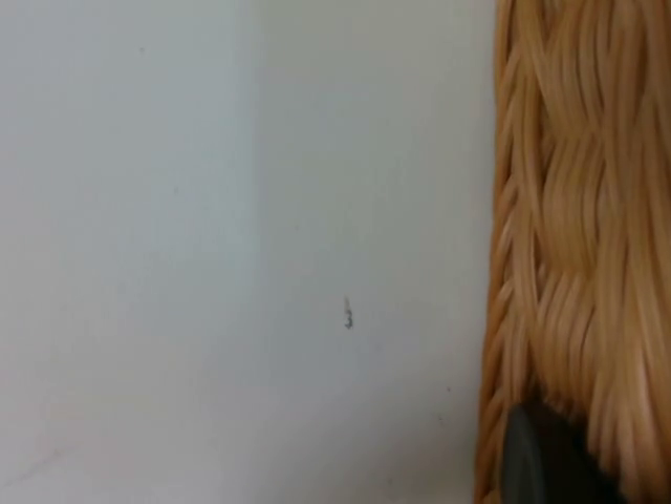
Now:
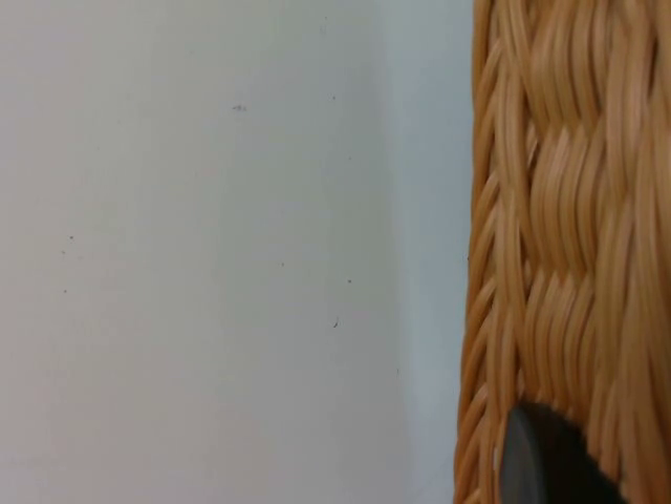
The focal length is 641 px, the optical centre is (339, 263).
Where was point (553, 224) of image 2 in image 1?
moved
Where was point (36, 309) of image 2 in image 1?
out of view
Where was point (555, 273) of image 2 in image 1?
moved
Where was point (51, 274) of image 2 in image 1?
out of view
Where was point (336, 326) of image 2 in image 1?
out of view
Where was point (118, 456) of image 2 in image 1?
out of view
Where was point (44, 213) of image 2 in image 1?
out of view
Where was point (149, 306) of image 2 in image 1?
out of view
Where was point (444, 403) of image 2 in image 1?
out of view
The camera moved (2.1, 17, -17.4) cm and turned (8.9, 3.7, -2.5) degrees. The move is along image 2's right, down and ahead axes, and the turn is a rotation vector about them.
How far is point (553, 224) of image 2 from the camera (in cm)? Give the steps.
Match in image 1: it moved, so can't triangulate
Depth ~ 11.2 cm
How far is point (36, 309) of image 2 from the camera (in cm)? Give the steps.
Match in image 1: out of view, so can't triangulate
Depth ~ 26.8 cm
